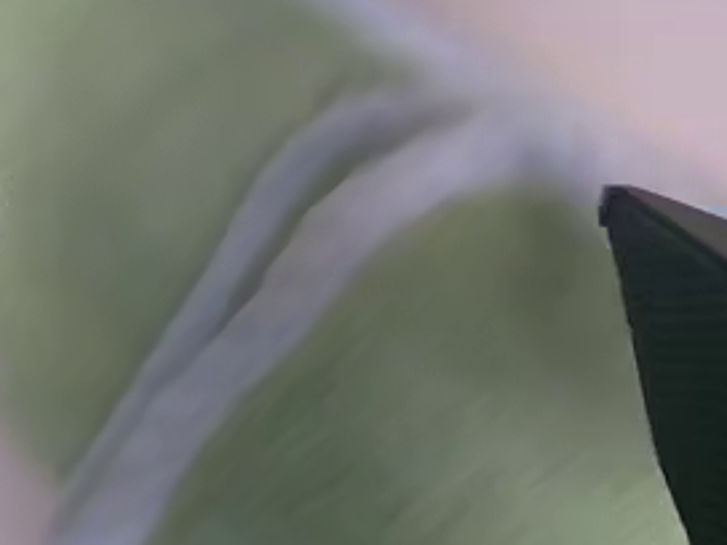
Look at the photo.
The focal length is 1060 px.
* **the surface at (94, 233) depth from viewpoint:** 0.224 metres
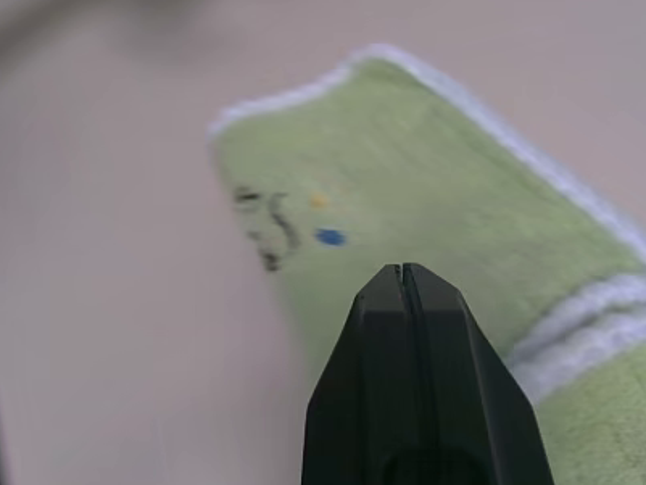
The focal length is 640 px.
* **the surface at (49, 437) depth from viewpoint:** 0.241 metres
